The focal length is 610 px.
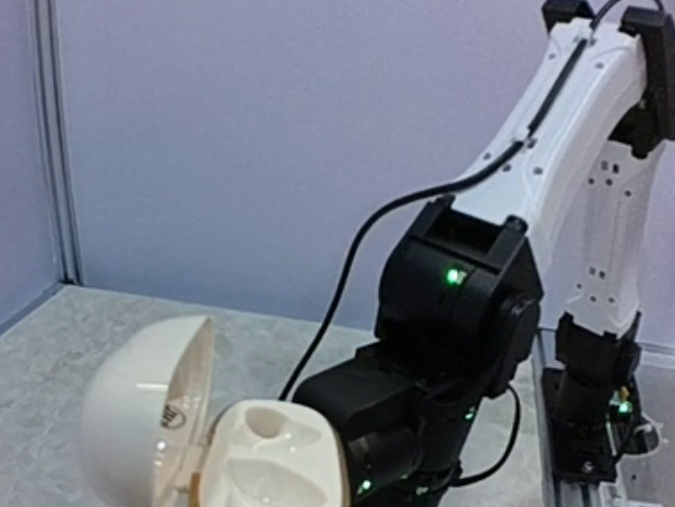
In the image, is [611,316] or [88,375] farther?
[88,375]

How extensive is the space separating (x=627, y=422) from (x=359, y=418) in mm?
496

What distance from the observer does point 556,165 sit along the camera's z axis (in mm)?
325

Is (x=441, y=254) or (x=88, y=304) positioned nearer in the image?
(x=441, y=254)

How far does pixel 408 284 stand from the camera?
31.5cm

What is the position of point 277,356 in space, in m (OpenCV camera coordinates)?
(-0.073, 0.127, 0.740)

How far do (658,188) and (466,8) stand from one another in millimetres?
334

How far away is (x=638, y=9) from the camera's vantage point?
1.187 feet

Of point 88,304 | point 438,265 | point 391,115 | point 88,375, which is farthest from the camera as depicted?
point 88,304

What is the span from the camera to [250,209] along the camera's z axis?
86.1cm

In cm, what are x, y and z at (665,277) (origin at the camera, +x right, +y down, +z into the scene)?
(45.6, 2.4, 76.4)

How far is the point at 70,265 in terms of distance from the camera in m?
0.953

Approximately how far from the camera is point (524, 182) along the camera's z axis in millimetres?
322

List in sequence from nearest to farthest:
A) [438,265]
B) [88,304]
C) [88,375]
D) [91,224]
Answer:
1. [438,265]
2. [88,375]
3. [88,304]
4. [91,224]

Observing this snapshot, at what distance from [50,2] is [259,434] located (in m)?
0.914

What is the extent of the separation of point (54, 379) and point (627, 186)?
2.100ft

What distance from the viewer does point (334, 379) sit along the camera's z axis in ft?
0.955

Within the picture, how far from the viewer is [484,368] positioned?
0.296 meters

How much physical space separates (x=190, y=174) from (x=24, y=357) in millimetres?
352

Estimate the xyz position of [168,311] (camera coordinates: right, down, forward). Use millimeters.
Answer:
(-238, 81, 831)

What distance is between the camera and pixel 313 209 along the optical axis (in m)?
0.842

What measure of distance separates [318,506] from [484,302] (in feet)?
0.727

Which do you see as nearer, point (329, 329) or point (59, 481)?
point (59, 481)
